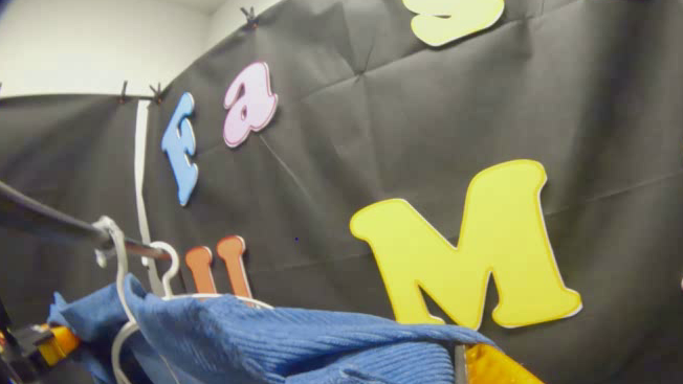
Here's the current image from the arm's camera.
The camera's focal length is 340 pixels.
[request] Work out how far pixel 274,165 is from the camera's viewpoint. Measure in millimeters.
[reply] 768 millimeters
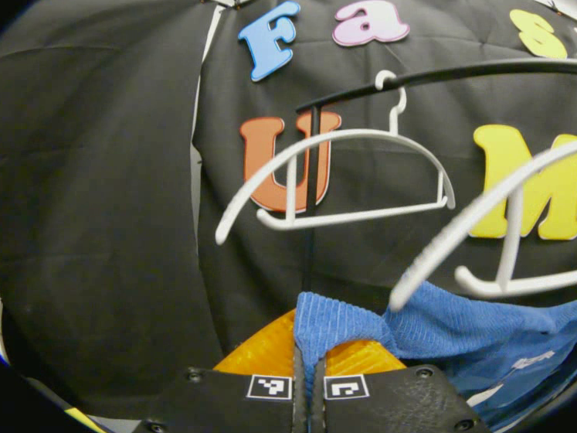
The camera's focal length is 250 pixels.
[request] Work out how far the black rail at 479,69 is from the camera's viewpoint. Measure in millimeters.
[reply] 121 millimeters
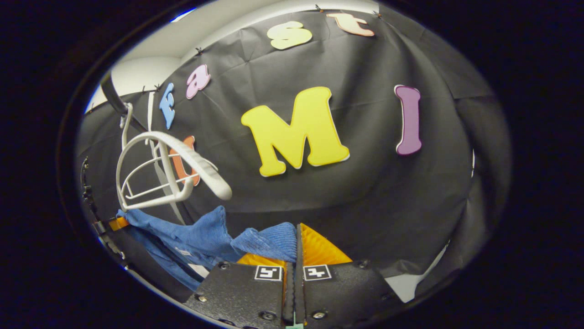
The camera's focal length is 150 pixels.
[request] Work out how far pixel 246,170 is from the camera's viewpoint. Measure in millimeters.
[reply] 579 millimeters
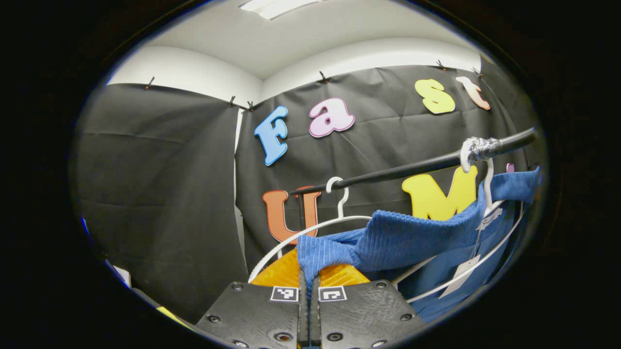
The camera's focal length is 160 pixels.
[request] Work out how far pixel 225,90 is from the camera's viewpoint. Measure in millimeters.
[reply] 1139 millimeters
